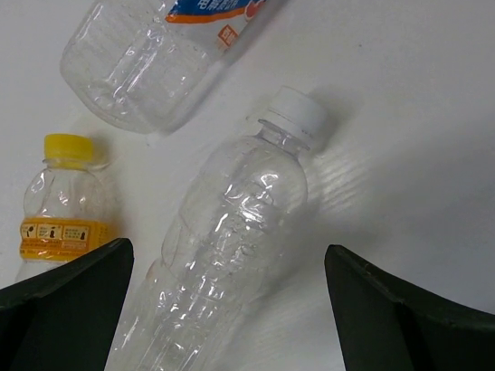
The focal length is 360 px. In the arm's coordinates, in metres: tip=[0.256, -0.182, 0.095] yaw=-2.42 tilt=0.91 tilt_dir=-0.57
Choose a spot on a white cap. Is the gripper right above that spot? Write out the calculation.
White cap: pixel (292, 111)
Spot straight below the gripper: (269, 237)
Offset right in the image ≈ 0.018 m
Offset up in the image ≈ 0.066 m
Image right, in the arm's axes = (cos(yaw), sin(yaw)) = (cos(-2.42), sin(-2.42)) = (-0.751, -0.661)
Image up, in the arm's axes = (-sin(yaw), cos(yaw)) = (0.661, -0.751)
Move = offset right × image right + offset up × image up = 0.018 × (-0.751, -0.661) + 0.066 × (0.661, -0.751) = (0.030, -0.061) m
Goal = tip + move = (0.256, -0.182) + (0.030, -0.061) = (0.286, -0.243) m
Length of the move = √(0.030² + (-0.061)²) = 0.068 m
Lined up (within 0.02 m)? 0.068 ≥ 0.02, so no
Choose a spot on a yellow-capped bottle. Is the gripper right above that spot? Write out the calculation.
Yellow-capped bottle: pixel (63, 227)
Spot straight below the gripper: (269, 237)
Offset right in the image ≈ -0.131 m
Offset up in the image ≈ 0.003 m
Image right, in the arm's axes = (cos(yaw), sin(yaw)) = (cos(-2.42), sin(-2.42)) = (-0.751, -0.661)
Image up, in the arm's axes = (-sin(yaw), cos(yaw)) = (0.661, -0.751)
Move = offset right × image right + offset up × image up = -0.131 × (-0.751, -0.661) + 0.003 × (0.661, -0.751) = (0.100, 0.084) m
Goal = tip + move = (0.256, -0.182) + (0.100, 0.084) = (0.356, -0.098) m
Length of the move = √(0.100² + 0.084²) = 0.131 m
Lined up (within 0.02 m)? 0.131 ≥ 0.02, so no
